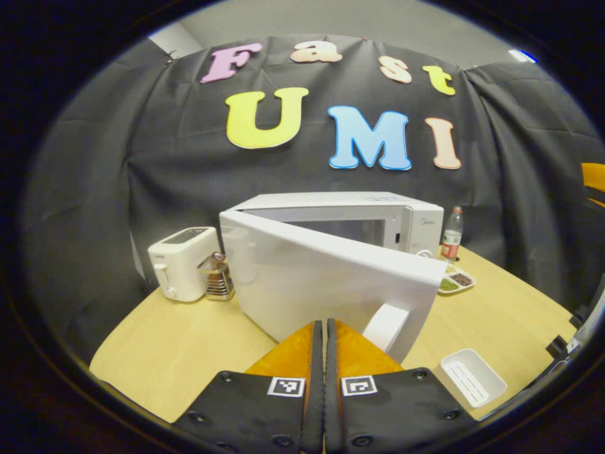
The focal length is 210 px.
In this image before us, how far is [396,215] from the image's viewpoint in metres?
0.362

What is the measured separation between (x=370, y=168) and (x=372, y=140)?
5.41 inches

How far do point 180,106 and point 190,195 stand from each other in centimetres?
50.5

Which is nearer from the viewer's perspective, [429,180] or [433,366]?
[433,366]

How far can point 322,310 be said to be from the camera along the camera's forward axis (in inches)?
7.17

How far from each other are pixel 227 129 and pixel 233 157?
147 mm

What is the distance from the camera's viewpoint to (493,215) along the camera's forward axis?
754mm

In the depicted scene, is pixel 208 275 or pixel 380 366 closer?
pixel 380 366

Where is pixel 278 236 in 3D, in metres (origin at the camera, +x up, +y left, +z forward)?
(-0.011, 0.025, 0.207)

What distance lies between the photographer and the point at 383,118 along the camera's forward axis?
2.270ft

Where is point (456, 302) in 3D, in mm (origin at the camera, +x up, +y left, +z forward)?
(-225, -399, 378)

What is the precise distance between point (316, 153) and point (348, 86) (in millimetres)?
411

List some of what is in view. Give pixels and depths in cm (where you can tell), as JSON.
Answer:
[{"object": "bottle", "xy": [452, 234], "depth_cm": 55.1}, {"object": "microwave oven", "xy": [358, 214], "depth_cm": 36.1}, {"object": "wire rack", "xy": [217, 284]}, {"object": "divided dish", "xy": [455, 280], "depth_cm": 46.5}, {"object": "empty white tray", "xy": [471, 378]}, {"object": "wooden table", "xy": [181, 353], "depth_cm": 27.6}]

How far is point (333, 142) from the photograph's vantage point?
2.381ft

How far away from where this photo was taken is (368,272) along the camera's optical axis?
13.5 centimetres

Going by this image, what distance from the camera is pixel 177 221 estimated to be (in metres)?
0.762

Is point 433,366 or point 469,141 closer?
point 433,366

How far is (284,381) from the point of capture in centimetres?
6.3
